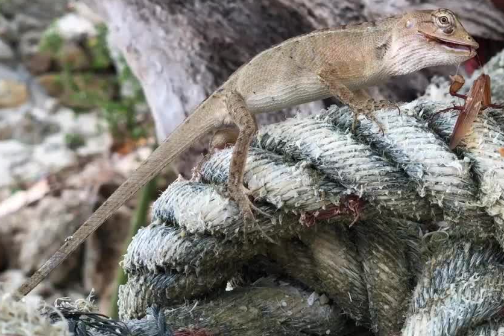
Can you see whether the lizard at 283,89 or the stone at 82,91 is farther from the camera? stone
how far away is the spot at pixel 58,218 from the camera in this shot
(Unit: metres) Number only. 1.195
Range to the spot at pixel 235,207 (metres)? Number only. 0.356
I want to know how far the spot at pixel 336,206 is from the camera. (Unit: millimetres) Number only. 350
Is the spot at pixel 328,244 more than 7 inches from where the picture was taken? Yes.
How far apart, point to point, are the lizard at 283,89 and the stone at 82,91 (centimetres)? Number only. 114.1
